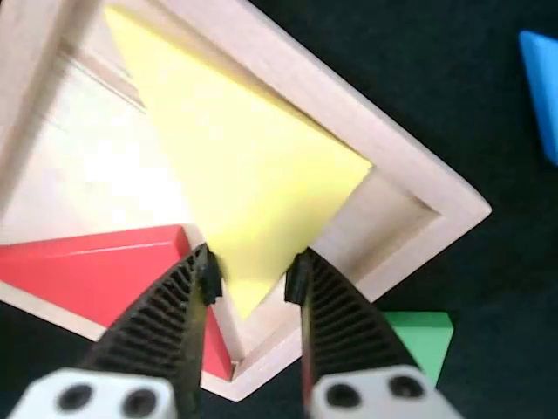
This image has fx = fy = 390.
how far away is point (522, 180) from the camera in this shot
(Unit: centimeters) Around 10.3 centimeters.
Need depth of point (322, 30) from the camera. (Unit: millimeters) About 85 millimeters.
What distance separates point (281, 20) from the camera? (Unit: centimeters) Point (281, 20) sits about 8.4 centimeters away.
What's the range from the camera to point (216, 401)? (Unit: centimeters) Roughly 17.2 centimeters from the viewpoint.
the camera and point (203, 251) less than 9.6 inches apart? yes
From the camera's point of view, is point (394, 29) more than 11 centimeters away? no
